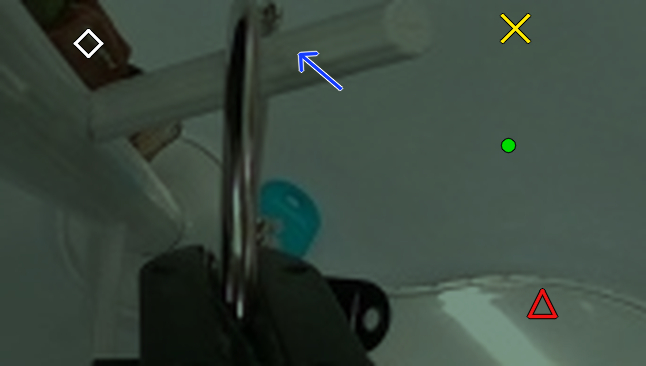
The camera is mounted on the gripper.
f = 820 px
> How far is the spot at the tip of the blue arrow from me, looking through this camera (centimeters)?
around 8.2 centimetres
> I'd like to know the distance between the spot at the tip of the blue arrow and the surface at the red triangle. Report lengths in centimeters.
around 18.9 centimetres
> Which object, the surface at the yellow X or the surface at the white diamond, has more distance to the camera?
the surface at the yellow X
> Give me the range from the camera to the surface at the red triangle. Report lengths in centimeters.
around 25.3 centimetres
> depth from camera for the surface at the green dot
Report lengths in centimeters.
around 26.5 centimetres
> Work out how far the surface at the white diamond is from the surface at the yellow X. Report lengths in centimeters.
around 17.2 centimetres
